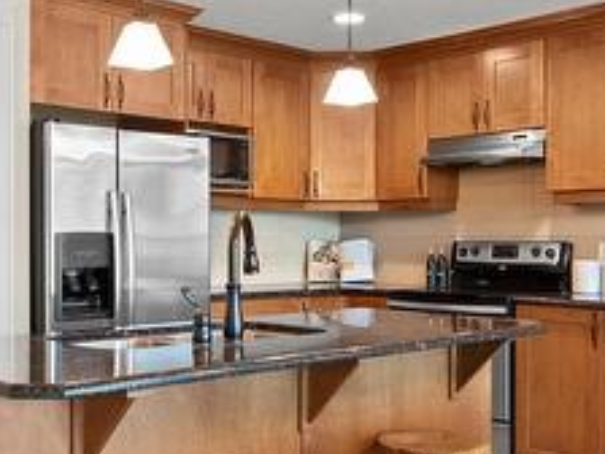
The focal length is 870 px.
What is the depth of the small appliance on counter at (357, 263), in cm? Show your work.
Endpoints: (357, 238), (357, 284)
Physical size ≈ 30.7 cm
Size in the image = 284 − 238 = 46 px
Distance from the camera = focal length × physical size / size in the image = 870 × 30.7 / 46 = 580.6 cm
